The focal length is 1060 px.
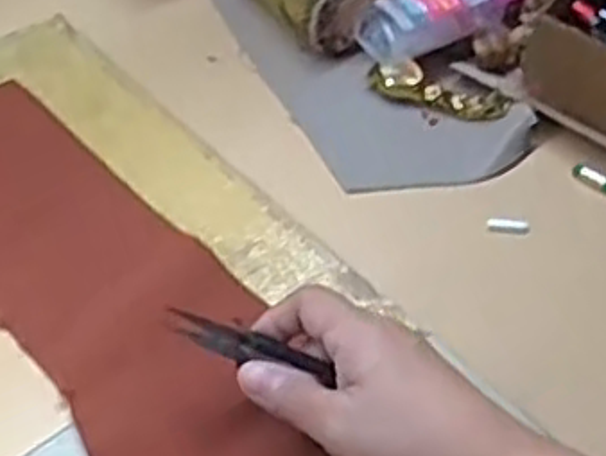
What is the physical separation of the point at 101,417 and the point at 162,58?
0.261 metres

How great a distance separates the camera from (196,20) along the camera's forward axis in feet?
2.173

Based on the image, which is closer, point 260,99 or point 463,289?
point 463,289

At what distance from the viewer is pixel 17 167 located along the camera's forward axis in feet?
1.812

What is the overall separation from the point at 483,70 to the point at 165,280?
0.243m

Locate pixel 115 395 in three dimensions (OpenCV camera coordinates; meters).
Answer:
(-0.082, 0.074, 0.461)

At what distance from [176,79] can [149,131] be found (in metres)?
0.060

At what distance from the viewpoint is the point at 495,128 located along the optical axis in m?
0.610

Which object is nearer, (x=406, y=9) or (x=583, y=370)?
(x=583, y=370)

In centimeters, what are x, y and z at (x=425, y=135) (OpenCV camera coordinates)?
(7.0, -5.3, 62.1)

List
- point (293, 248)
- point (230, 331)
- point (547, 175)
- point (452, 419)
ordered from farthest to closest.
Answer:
point (547, 175) > point (293, 248) > point (230, 331) > point (452, 419)

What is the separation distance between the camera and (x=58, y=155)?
1.842 feet

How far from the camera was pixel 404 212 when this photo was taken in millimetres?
567

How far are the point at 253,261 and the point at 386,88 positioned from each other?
15.6 cm

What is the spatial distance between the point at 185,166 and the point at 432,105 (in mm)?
156

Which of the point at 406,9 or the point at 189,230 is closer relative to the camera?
the point at 189,230

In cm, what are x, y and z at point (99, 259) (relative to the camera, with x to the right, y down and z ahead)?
(-10.0, 1.5, 51.5)

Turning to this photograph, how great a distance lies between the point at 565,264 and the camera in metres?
0.577

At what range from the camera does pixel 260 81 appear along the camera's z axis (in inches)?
24.67

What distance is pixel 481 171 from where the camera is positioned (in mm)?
601

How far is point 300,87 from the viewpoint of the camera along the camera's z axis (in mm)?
643

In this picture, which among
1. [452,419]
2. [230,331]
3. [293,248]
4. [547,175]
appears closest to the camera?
[452,419]

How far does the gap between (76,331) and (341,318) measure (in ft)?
0.458
